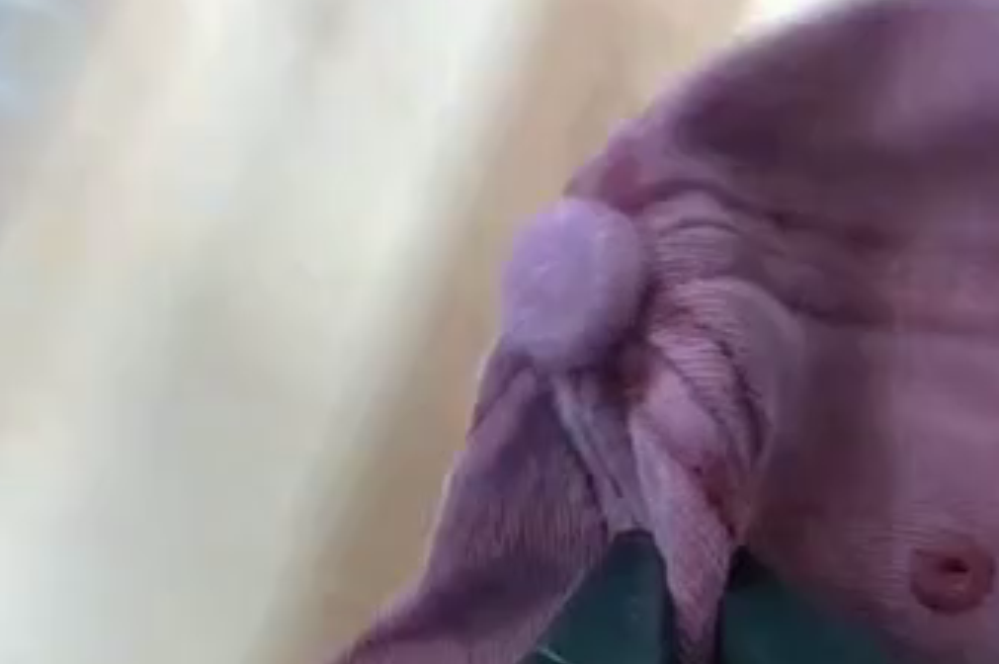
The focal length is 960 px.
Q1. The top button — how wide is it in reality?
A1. 0.7 inches

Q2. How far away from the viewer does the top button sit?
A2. 4.5 inches

